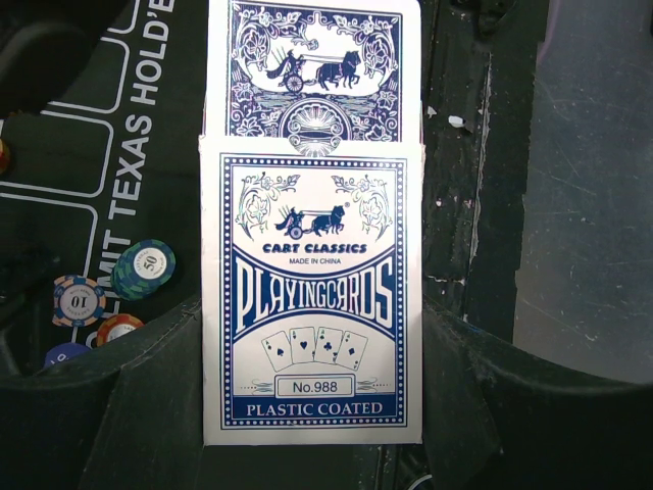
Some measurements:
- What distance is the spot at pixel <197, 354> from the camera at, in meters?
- About 0.106 metres
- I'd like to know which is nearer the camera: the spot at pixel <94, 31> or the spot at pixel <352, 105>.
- The spot at pixel <352, 105>
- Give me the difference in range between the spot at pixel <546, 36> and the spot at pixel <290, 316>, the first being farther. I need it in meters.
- About 0.332 metres
